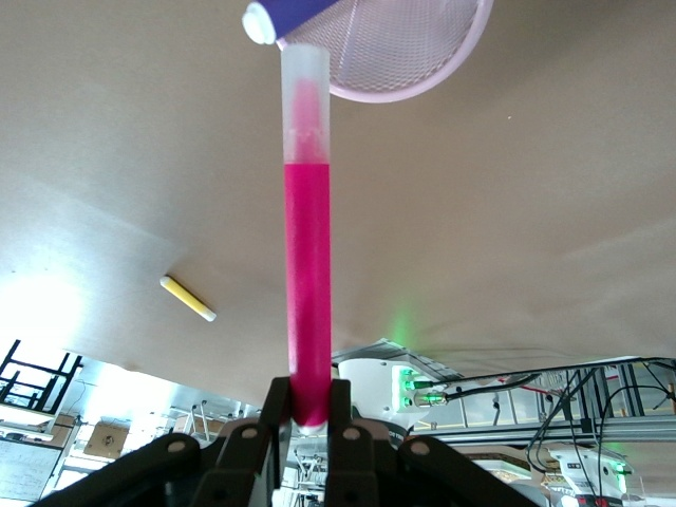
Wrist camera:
Report the depth value at point (380, 354). Roughly is fine. Write numbers in words.

Seventy-six centimetres

For this image, determine the depth of point (295, 64). Roughly is fine. Write numbers in words.

Twelve centimetres

Does the camera see point (217, 373) from a shorter distance than point (394, 221)? Answer yes or no.

No

